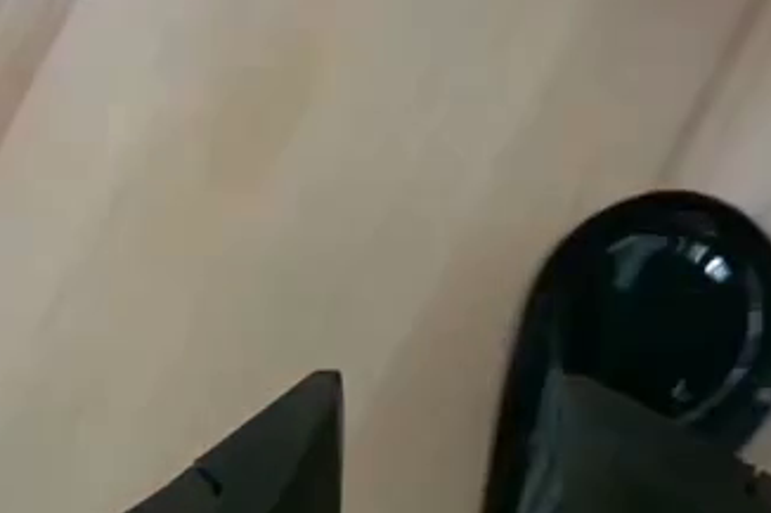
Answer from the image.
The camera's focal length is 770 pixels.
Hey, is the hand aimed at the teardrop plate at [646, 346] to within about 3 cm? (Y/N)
N

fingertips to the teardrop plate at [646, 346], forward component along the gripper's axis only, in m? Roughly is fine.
Around 0.04 m to go.

